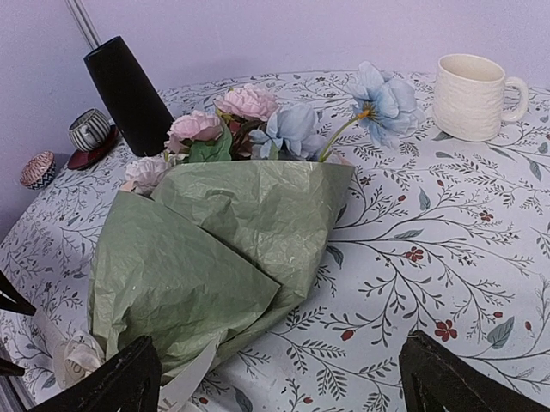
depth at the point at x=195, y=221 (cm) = 21.7
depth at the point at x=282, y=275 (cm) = 22.4
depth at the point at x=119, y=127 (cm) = 44.2
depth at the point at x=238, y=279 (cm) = 20.9
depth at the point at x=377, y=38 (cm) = 44.2
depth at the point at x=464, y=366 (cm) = 6.2
